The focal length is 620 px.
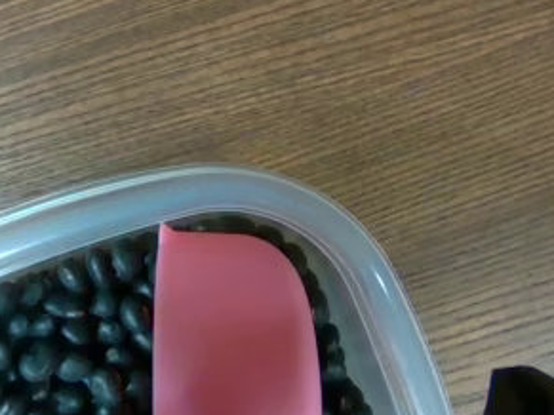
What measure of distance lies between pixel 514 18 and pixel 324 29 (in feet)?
0.20

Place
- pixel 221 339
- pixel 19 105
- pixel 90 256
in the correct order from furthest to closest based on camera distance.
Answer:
pixel 19 105
pixel 90 256
pixel 221 339

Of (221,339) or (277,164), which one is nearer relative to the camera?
(221,339)

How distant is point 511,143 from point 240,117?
0.291 feet

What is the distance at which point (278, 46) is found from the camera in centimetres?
20.4

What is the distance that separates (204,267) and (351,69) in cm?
10.0

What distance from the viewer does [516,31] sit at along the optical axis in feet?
0.68

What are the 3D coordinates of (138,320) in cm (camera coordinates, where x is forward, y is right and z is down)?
(15.5, -3.5, 2.9)

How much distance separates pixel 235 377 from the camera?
0.13m

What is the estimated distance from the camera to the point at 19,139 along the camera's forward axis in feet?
0.66

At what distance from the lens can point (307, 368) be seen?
0.457 feet

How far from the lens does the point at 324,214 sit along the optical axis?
13.6 centimetres

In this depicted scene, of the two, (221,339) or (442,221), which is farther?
(442,221)

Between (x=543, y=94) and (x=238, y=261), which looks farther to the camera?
(x=543, y=94)

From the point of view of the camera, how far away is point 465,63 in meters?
0.21

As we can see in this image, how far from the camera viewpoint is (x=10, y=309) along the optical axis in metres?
0.15

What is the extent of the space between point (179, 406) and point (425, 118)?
0.413 ft

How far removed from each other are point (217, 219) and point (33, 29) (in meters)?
0.11

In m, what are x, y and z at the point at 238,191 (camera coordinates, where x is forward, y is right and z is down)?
(0.136, -0.009, -0.004)

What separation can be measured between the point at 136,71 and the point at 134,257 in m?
0.07

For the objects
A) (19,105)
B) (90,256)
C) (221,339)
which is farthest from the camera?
(19,105)

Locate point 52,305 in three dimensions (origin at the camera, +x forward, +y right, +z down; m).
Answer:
(0.152, -0.057, 0.025)

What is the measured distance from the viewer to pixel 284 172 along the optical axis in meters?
0.21
